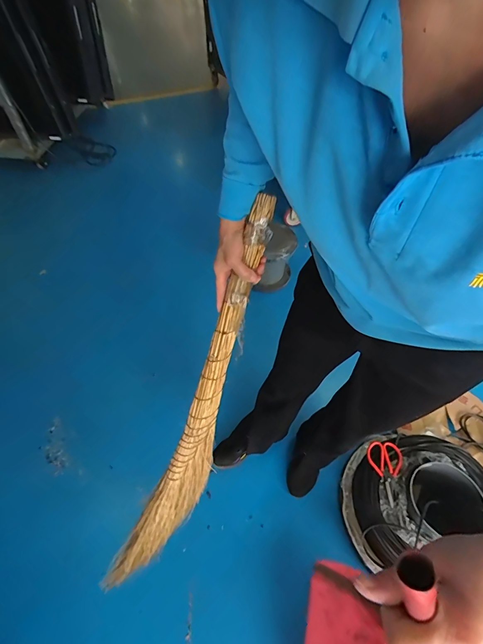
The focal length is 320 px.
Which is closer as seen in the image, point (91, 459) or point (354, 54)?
point (354, 54)

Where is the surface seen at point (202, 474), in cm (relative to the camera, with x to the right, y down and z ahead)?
(-9.1, 35.7, 75.0)

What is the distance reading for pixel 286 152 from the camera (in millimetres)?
285

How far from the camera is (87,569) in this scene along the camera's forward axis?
0.950 m

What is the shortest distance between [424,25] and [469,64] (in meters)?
0.030

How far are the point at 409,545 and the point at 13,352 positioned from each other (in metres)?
1.470

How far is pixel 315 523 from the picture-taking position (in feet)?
3.332

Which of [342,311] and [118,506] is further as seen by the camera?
[118,506]

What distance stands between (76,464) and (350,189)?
1.213m

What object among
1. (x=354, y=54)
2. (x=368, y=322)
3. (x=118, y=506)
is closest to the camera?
(x=354, y=54)

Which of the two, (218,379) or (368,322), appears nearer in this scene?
(368,322)

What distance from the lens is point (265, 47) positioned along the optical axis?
9.05 inches

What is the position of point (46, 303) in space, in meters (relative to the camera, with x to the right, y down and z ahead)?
(-0.975, -0.090, 1.598)

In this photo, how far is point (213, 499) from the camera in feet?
3.364

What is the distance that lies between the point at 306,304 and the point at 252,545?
0.805 meters

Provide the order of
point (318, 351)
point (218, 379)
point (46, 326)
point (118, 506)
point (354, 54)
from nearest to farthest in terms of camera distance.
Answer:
point (354, 54), point (218, 379), point (318, 351), point (118, 506), point (46, 326)

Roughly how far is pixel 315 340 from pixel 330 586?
544 mm

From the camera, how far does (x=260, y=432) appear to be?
1.014 metres

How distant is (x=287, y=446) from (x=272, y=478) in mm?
113

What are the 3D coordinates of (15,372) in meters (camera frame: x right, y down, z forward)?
(-0.892, 0.197, 1.261)

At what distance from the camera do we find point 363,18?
0.160 meters

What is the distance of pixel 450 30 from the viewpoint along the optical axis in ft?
0.515

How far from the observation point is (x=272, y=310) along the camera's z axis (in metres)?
1.603
